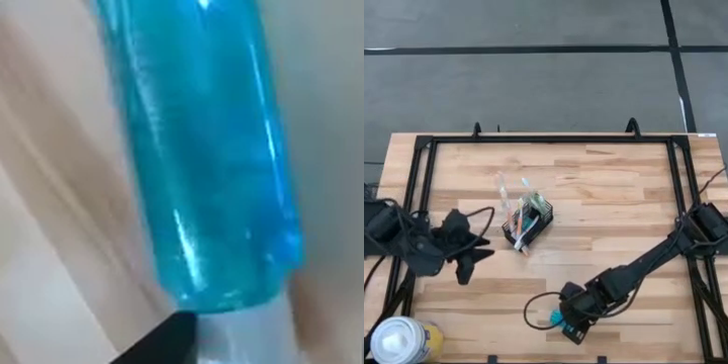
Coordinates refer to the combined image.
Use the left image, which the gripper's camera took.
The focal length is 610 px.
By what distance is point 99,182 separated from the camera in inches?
5.34

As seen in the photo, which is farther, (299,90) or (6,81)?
(6,81)

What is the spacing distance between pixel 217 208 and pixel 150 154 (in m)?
0.015

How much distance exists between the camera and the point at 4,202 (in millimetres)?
149

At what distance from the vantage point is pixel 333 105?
0.356 ft

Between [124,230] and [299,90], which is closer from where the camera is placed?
[299,90]

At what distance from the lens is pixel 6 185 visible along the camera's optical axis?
14.8 cm

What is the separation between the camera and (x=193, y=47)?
0.333ft

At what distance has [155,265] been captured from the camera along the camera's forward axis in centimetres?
11.2

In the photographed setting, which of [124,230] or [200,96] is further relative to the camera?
[124,230]

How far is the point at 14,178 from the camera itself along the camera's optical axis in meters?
0.146

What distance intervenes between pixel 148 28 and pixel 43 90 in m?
0.042

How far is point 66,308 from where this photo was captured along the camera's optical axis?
14.9 centimetres

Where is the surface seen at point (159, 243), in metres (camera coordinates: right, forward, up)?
(-0.004, 0.109, -0.011)

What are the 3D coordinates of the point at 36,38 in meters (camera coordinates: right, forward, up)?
(-0.031, 0.135, 0.030)

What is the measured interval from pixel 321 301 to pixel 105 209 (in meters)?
0.052

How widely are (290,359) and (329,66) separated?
0.055 m
